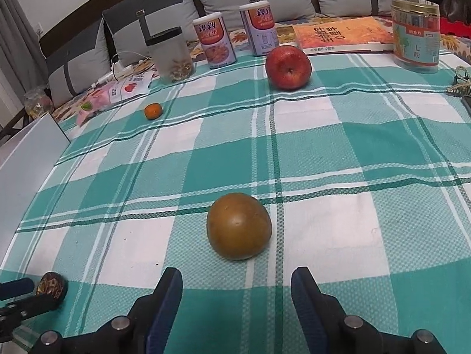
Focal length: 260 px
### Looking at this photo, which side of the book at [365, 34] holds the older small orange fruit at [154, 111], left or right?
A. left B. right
A. left

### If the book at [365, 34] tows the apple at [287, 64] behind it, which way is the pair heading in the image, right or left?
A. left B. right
B. right

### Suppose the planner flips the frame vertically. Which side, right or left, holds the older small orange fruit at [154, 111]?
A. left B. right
A. left

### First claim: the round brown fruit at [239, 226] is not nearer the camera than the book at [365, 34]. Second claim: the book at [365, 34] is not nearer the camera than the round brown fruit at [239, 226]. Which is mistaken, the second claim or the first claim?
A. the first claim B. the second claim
A. the first claim

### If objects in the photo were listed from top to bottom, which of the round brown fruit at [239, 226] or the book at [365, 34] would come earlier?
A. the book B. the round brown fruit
A. the book

